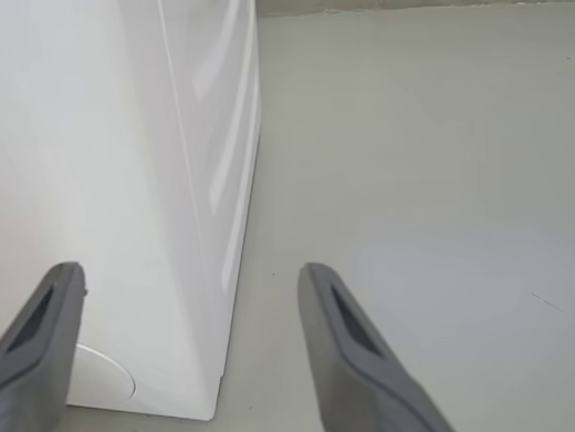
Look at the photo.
As far as I can tell, the spot at column 484, row 284 is 51.9 cm from the camera.
As far as I can tell, the spot at column 488, row 178 is 61.1 cm from the camera.
As far as I can tell, the spot at column 17, row 168 is 22.4 cm from the camera.
As far as I can tell, the spot at column 280, row 189 is 60.2 cm from the camera.
As far as I can tell, the spot at column 460, row 368 is 46.2 cm from the camera.
As far as I can tell, the spot at column 413, row 57 is 77.3 cm from the camera.
Relative to the camera, the spot at column 458, row 215 sits at a depth of 57.6 cm.
The estimated distance from the spot at column 458, row 215 to the spot at column 460, row 368 is 16.8 cm.
